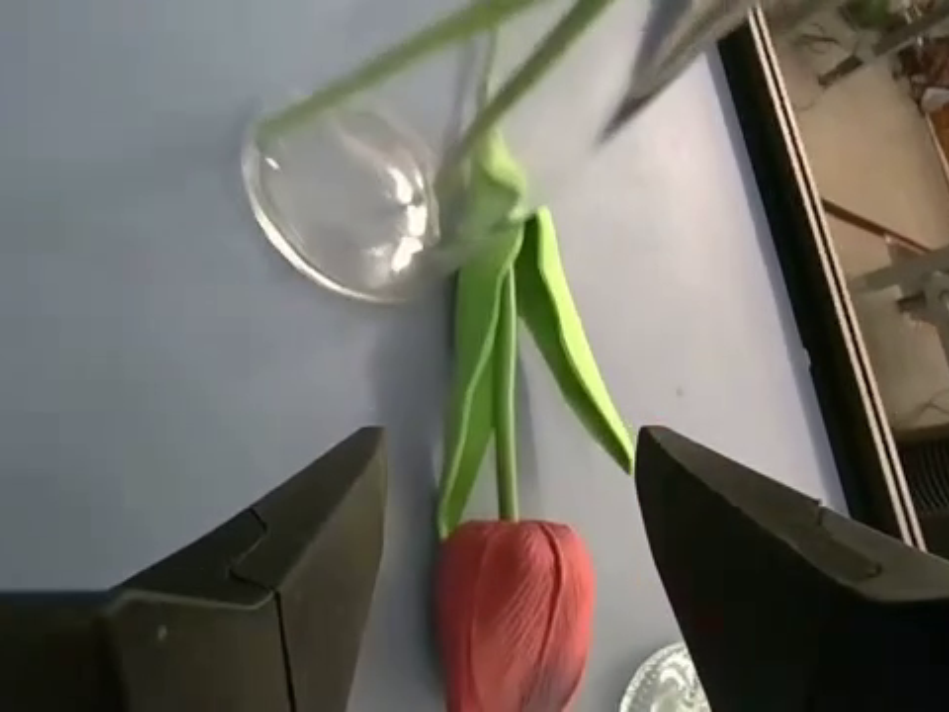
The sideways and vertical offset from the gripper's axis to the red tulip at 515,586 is 0.1 inches to the left and 1.3 inches down.
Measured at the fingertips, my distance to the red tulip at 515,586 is 1.3 inches.
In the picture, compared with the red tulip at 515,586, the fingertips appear higher.
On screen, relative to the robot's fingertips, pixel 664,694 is lower.
